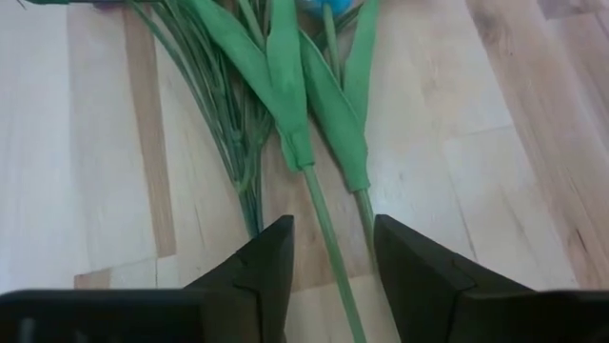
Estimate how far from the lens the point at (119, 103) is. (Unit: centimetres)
15.2
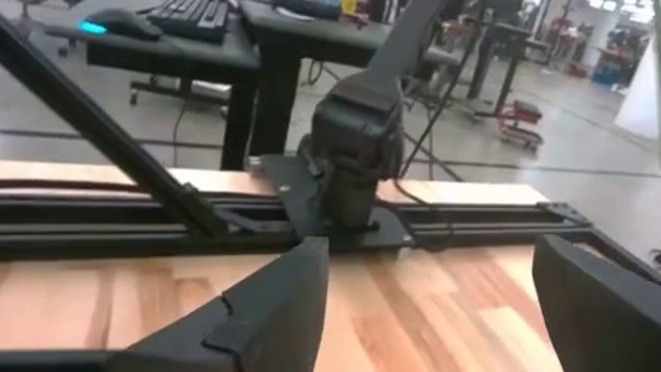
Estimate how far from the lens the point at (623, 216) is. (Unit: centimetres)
299.1
